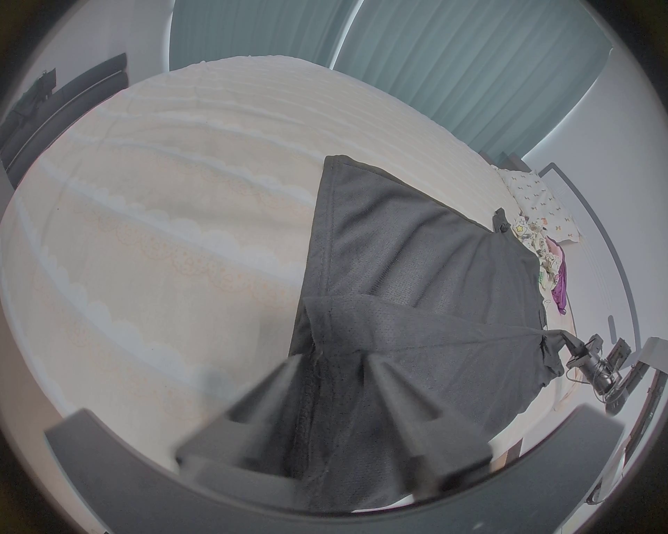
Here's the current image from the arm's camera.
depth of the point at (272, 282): 11.1 centimeters
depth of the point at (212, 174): 12.9 centimeters
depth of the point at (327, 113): 26.9 centimeters
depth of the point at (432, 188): 26.6 centimeters
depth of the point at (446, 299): 14.8 centimeters
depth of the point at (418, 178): 25.9 centimeters
